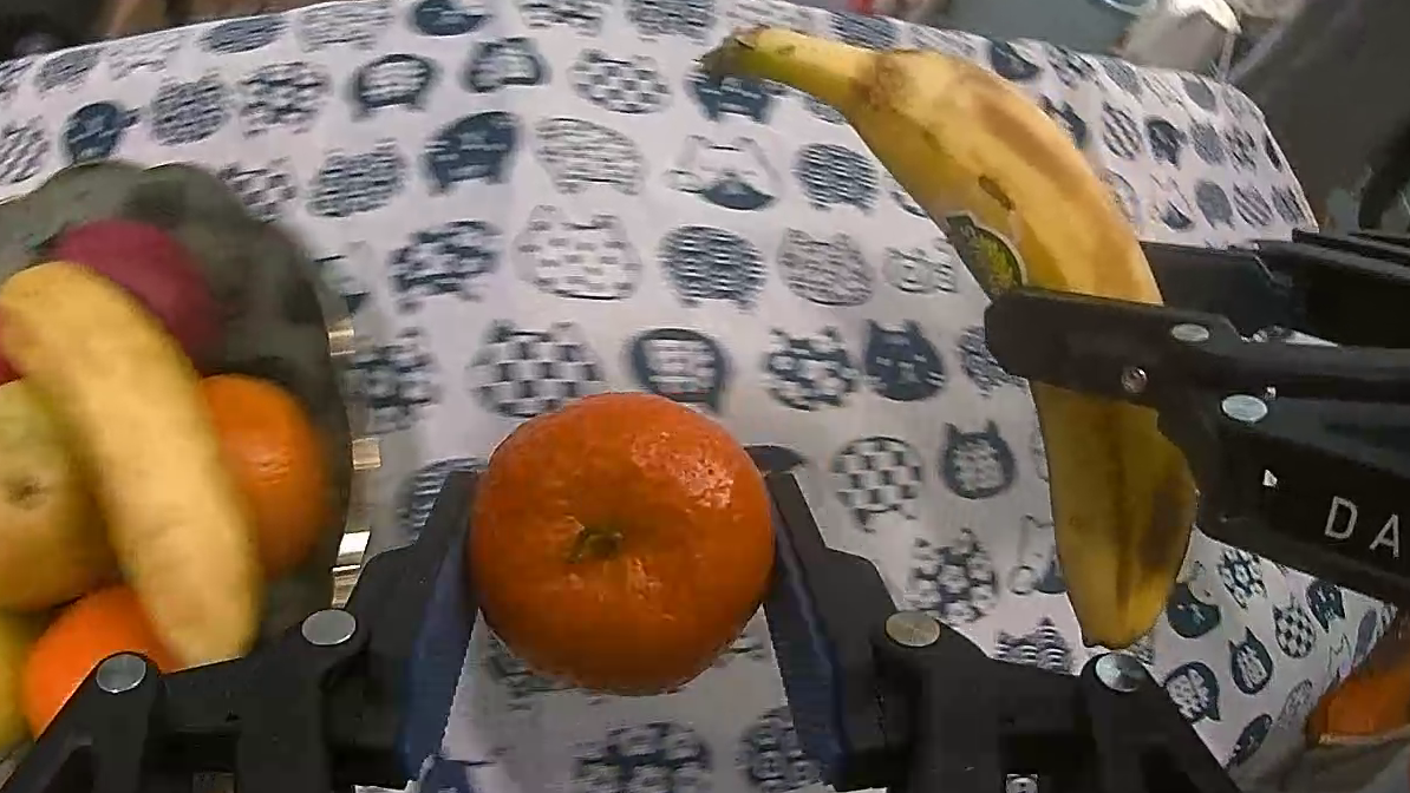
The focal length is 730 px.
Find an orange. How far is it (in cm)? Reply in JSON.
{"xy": [622, 552], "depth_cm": 8.9}
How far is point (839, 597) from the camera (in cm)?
8.2
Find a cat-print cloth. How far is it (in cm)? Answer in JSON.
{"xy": [544, 213], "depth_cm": 25.8}
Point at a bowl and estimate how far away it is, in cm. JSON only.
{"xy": [288, 329], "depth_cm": 21.5}
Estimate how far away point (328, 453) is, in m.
0.191
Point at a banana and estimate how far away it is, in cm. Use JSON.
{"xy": [124, 388], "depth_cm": 13.9}
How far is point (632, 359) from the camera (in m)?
0.244
